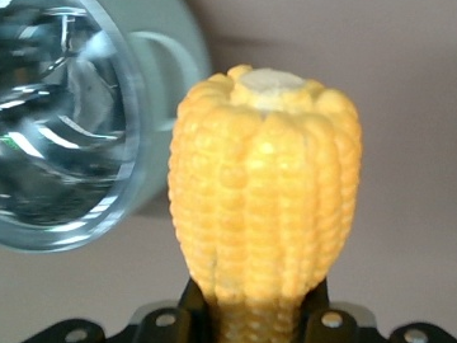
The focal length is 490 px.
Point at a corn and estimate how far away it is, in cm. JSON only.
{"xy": [265, 140], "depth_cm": 11.5}
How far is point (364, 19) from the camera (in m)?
0.417
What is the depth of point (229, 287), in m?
0.124
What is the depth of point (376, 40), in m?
0.420
